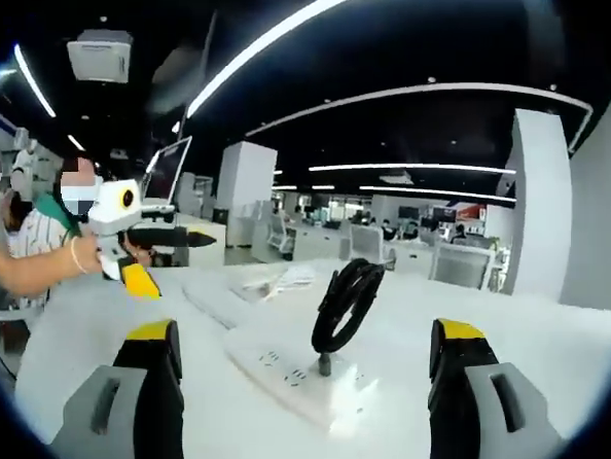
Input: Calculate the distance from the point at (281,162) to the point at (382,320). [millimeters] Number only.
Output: 4928
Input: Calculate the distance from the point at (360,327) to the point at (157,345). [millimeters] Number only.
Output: 351
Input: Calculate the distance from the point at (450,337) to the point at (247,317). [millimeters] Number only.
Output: 355
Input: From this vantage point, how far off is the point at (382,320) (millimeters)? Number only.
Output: 382
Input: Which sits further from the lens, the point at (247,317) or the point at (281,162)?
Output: point at (281,162)
